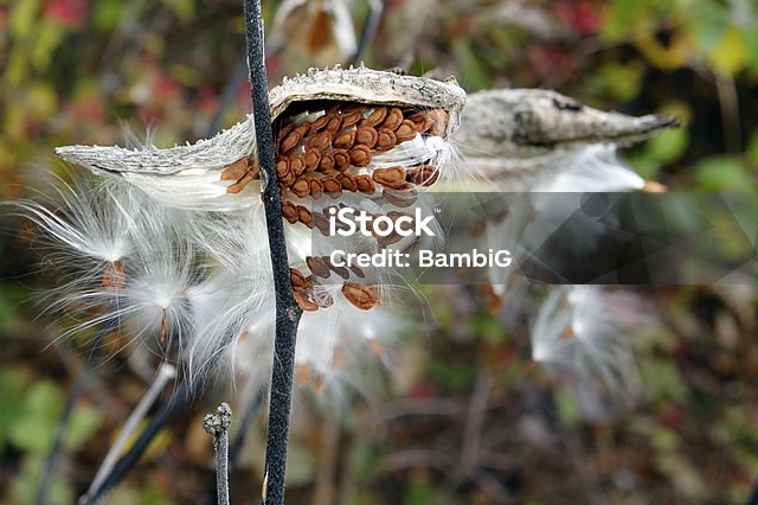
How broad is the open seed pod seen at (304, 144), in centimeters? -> Close to 3 centimetres.
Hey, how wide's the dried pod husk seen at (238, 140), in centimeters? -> About 3 centimetres, judging by the image.
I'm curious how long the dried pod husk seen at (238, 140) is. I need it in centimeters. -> 9 centimetres, roughly.
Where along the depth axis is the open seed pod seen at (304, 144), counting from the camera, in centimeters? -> Its depth is about 32 centimetres.
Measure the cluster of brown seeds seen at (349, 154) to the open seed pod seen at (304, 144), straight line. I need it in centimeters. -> The distance is about 1 centimetre.
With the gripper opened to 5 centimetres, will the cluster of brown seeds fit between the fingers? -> Yes.
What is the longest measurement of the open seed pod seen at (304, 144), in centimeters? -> close to 9 centimetres
